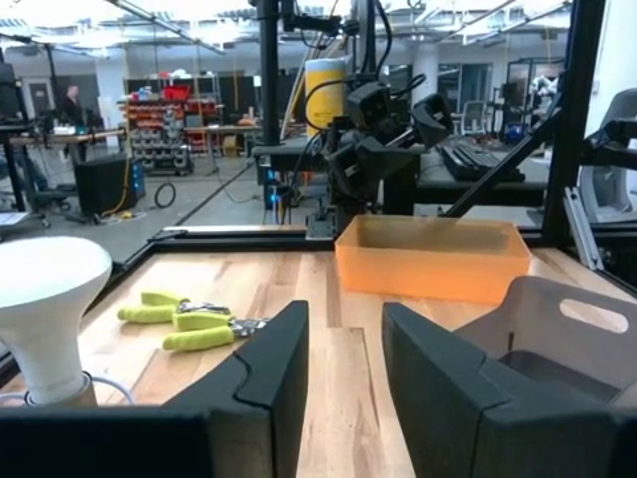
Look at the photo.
Farther one, the spot at x=524, y=271 or the spot at x=335, y=203?
=> My answer is the spot at x=335, y=203.
How far is the spot at x=167, y=173 from where the picture was taken?
=> Maybe 185.8 in.
Report the depth value at the spot at x=504, y=21.
=> Roughly 161.3 in.
Quick one: the spot at x=154, y=218 nearer the lens than the spot at x=573, y=77?
=> no
Depth estimate for the spot at x=32, y=335, please.
=> About 10.0 in.
Any idea how far the spot at x=573, y=77 is from the spot at x=154, y=218?
=> Roughly 129.3 in in a straight line.
The spot at x=167, y=173 to the spot at x=32, y=335, how far?
=> Just about 188.0 in.
